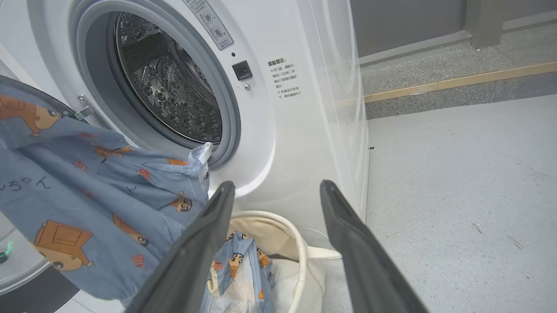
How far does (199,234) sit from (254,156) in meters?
0.324

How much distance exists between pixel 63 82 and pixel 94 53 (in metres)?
0.120

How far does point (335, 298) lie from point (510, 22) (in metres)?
1.245

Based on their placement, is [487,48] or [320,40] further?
[487,48]

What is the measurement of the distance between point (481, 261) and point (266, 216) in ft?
1.476

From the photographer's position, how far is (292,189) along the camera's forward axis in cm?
39.7

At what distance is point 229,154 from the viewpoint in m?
0.421

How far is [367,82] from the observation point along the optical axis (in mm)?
953

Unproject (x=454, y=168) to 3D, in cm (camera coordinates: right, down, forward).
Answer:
(51.8, 3.3, 61.3)

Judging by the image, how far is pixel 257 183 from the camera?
16.74 inches

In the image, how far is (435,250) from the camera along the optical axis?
0.470m

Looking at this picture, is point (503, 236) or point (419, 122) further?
point (419, 122)

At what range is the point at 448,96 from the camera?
0.800 m

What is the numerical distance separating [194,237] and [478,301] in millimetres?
557

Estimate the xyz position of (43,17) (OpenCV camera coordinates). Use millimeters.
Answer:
(-389, -234, 335)

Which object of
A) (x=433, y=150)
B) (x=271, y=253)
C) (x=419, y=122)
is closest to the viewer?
(x=271, y=253)

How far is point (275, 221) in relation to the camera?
1.464 ft

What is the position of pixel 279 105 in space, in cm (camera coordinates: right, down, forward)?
(0.4, -6.7, 28.7)

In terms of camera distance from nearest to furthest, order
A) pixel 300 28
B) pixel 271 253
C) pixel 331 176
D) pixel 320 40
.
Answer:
pixel 300 28
pixel 320 40
pixel 331 176
pixel 271 253

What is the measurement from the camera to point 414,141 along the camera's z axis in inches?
29.58

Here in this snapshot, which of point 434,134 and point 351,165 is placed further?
point 434,134

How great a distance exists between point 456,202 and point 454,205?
0.42 inches

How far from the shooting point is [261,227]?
1.558ft
